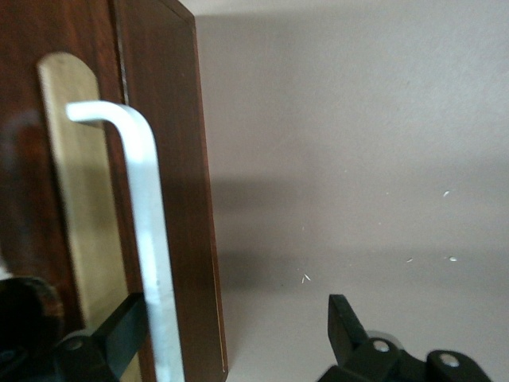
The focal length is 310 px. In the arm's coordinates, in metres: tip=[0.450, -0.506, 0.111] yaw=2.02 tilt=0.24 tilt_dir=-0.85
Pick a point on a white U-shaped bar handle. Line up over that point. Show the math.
White U-shaped bar handle: at (137, 135)
Where the gripper would land: (276, 242)
Offset right in the image ≈ -0.029 m
Offset up in the image ≈ 0.092 m
Image right, in the arm's axes = (cos(yaw), sin(yaw)) = (cos(2.02), sin(2.02)) = (-0.434, 0.901)
Image up, in the arm's axes = (-sin(yaw), cos(yaw)) = (-0.901, -0.434)
Move = offset right × image right + offset up × image up = -0.029 × (-0.434, 0.901) + 0.092 × (-0.901, -0.434) = (-0.070, -0.066) m
New position = tip + move = (0.450, -0.506) + (-0.070, -0.066) = (0.380, -0.572) m
Distance to move = √((-0.070)² + (-0.066)²) = 0.096 m
Lined up to begin with (within 0.02 m)? 0.096 ≥ 0.02, so no
